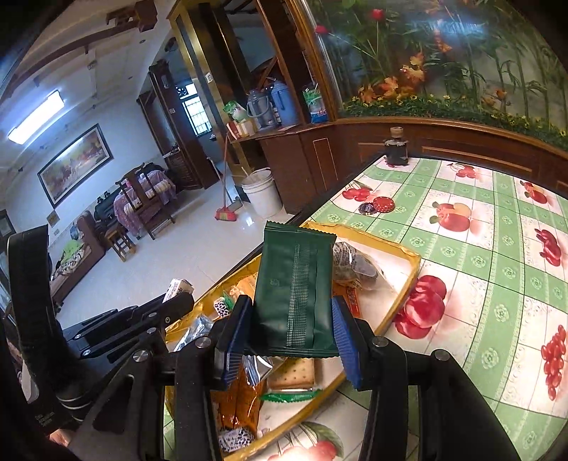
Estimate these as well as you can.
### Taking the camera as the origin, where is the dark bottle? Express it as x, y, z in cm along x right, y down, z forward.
(25.5, -23.3, 44.9)

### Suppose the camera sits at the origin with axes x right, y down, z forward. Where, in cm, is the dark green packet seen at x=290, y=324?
(0.1, 4.3, 11.2)

